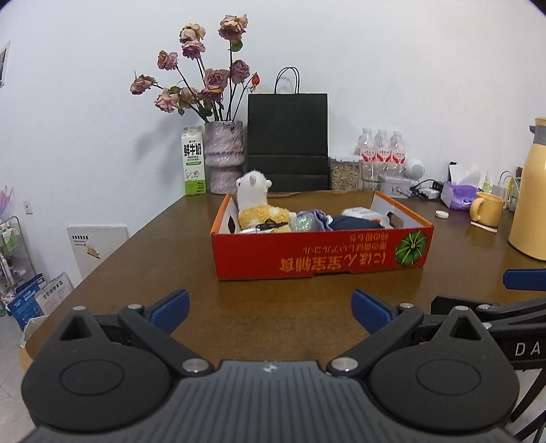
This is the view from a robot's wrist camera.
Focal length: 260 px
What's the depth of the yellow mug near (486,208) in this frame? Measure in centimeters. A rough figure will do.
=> 52 centimeters.
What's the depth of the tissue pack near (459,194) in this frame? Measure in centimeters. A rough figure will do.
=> 65 centimeters.
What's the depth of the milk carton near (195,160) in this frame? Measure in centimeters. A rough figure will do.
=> 81 centimeters.
